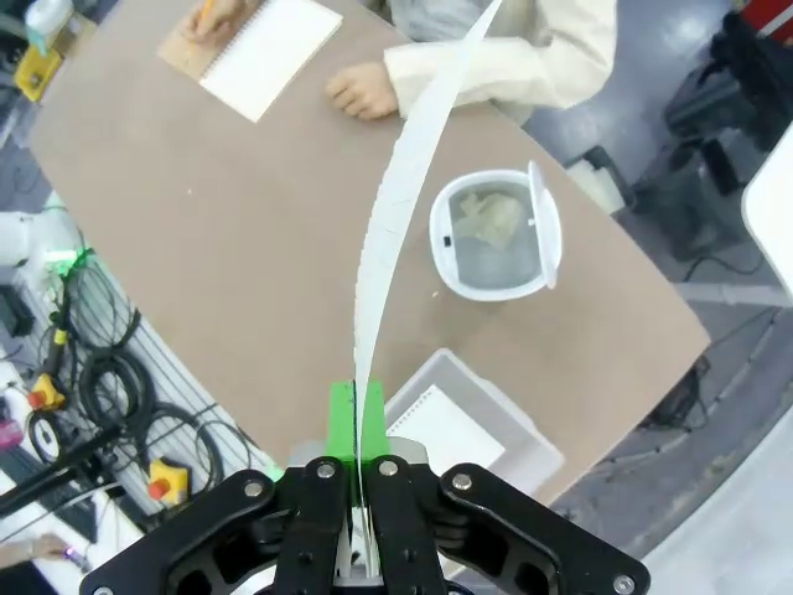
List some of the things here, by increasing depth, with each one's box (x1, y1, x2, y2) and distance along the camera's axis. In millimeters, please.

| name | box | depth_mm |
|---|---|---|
| crumpled paper | [453, 192, 525, 250] | 547 |
| white trash bin | [429, 162, 563, 301] | 556 |
| clear plastic tray | [385, 348, 564, 495] | 581 |
| white spiral notepad | [201, 0, 342, 123] | 591 |
| white spiral notepad | [387, 384, 504, 476] | 606 |
| yellow emergency stop box | [149, 459, 191, 506] | 788 |
| black cable coil | [136, 403, 224, 496] | 819 |
| black cable coil | [78, 350, 156, 439] | 848 |
| black office chair | [632, 14, 793, 260] | 1008 |

